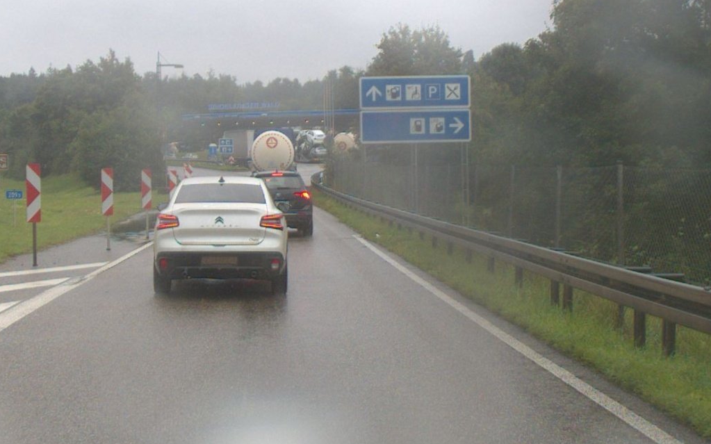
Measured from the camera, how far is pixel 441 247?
927 inches

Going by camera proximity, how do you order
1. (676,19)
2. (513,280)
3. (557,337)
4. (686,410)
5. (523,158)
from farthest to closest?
(523,158)
(676,19)
(513,280)
(557,337)
(686,410)

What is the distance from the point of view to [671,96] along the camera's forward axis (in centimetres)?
1856

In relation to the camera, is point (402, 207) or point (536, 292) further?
point (402, 207)

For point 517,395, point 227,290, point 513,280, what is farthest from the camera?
point 513,280

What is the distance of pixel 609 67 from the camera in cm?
2046

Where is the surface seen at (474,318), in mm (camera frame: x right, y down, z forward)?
(1315, 1021, 12746)

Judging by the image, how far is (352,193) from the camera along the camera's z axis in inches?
1808

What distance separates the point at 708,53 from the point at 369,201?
16.7m

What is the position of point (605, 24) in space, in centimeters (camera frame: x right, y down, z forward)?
(471, -358, 2168)

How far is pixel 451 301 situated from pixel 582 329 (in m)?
3.76

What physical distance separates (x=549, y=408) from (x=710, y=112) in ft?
41.5

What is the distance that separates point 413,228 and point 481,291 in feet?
42.9

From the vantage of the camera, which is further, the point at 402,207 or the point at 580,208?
the point at 402,207

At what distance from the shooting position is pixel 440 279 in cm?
1733

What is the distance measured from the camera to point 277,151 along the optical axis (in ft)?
178

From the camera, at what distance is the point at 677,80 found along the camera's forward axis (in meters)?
19.1

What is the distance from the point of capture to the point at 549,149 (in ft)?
67.9

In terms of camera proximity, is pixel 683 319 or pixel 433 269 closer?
pixel 683 319

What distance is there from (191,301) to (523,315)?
4.00 meters

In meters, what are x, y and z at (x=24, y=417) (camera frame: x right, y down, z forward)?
(-2.12, 1.19, 7.09)

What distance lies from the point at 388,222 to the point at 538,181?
1260cm

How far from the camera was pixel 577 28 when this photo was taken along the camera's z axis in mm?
20533
